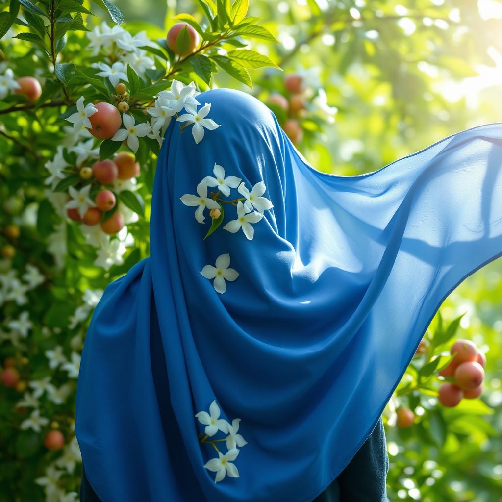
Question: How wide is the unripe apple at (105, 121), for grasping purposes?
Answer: Best guess: 0.05 m.

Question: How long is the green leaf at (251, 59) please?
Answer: Probably 0.09 m.

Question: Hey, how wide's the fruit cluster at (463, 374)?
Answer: Close to 0.07 m.

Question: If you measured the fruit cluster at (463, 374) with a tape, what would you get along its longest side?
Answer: Roughly 0.12 m at its longest.

